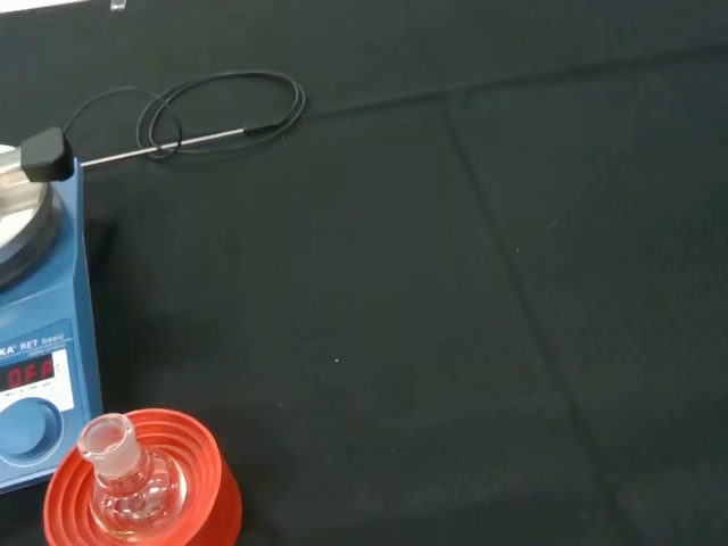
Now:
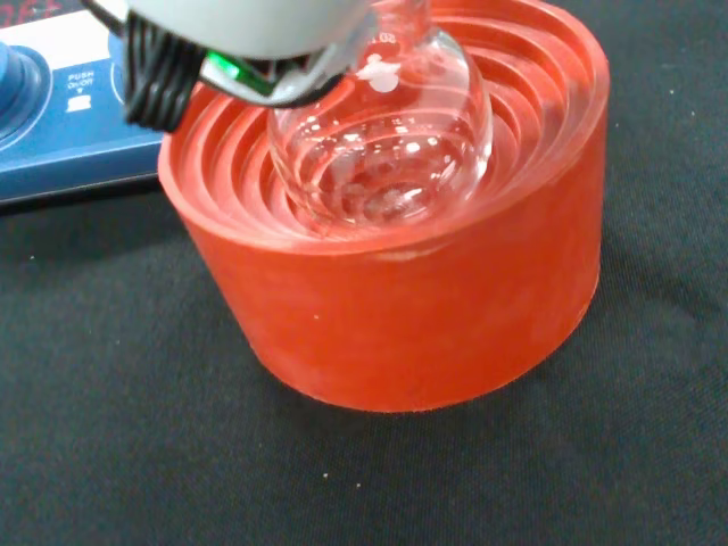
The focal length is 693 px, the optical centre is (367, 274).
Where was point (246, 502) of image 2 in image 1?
out of view
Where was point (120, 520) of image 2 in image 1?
out of view
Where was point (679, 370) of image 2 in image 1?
out of view
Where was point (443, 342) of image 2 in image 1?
out of view
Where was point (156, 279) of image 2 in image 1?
out of view
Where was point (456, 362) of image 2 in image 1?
out of view
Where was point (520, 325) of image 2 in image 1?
out of view
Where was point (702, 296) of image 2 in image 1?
[277, 528]
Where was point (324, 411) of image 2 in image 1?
out of view
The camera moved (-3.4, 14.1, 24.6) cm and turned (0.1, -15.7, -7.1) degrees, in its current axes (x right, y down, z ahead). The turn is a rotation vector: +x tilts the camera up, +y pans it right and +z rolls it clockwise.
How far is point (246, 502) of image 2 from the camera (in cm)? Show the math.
Same point in image 1: out of view, so can't triangulate
Depth by eye ≈ 14.3 cm
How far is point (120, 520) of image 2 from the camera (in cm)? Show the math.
Same point in image 1: out of view, so can't triangulate
Depth by eye ≈ 14.6 cm
